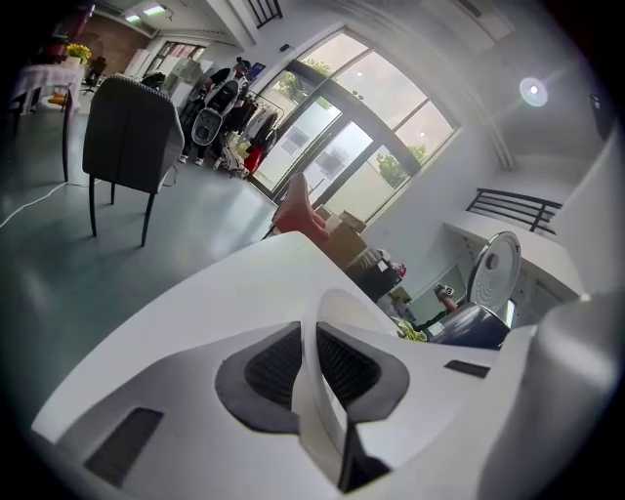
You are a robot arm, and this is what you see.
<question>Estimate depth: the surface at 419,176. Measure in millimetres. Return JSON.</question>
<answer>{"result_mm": 2227}</answer>
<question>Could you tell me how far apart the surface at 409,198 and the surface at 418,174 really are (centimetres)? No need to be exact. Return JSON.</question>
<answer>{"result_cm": 55}</answer>
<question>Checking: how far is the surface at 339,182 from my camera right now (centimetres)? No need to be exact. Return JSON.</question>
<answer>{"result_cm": 267}</answer>
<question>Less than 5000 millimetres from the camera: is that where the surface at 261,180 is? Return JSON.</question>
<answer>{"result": true}</answer>
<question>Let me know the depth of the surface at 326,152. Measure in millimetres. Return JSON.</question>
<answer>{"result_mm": 2512}</answer>
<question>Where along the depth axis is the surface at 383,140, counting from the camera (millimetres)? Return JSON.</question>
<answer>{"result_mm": 2270}</answer>
